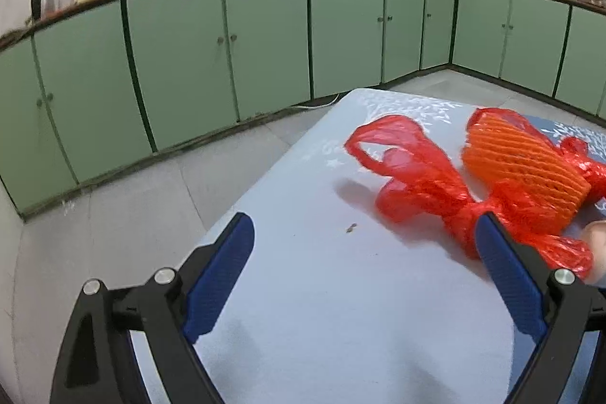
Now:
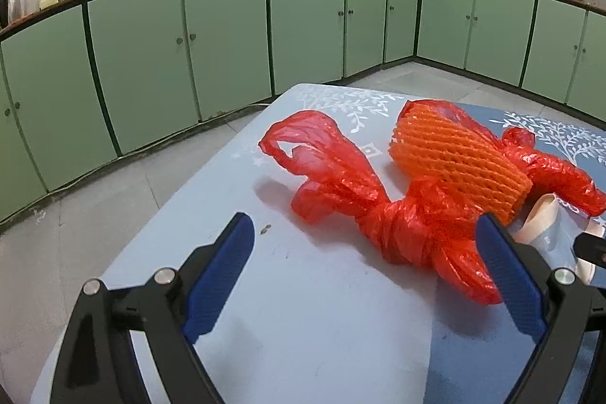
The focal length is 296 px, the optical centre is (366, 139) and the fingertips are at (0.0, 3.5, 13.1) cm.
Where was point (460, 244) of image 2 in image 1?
[542, 239]
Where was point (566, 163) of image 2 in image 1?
out of view
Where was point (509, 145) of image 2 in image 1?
[566, 153]
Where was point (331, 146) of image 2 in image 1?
[420, 149]
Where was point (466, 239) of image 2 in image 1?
[546, 234]
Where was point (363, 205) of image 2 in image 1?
[454, 204]
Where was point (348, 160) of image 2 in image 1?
[437, 162]
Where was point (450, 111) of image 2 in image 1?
[515, 119]
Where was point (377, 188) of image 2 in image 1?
[464, 189]
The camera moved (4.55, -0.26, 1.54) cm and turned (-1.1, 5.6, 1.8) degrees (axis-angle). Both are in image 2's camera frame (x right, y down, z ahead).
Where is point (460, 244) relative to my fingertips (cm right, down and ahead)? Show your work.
Match in image 1: (542, 239)
Lens distortion: too large to triangulate
Depth ≈ 15.7 cm
Right of the camera ≈ 5.4 cm
Down from the camera ≈ 6.1 cm
Offset = (right, down, depth) - fingertips = (5.4, 6.1, 15.7) - (0.0, 3.5, 13.1) = (5.4, 2.6, 2.6) cm
Would the fingertips close on that exact spot? no
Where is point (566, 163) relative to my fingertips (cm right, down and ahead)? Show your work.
Match in image 1: out of view, so can't triangulate
Depth ≈ 20.8 cm
Right of the camera ≈ 16.9 cm
Down from the camera ≈ 2.0 cm
Offset = (right, down, depth) - fingertips = (16.9, 2.0, 20.8) - (0.0, 3.5, 13.1) = (16.9, -1.5, 7.7) cm
Would the fingertips close on that exact spot? no
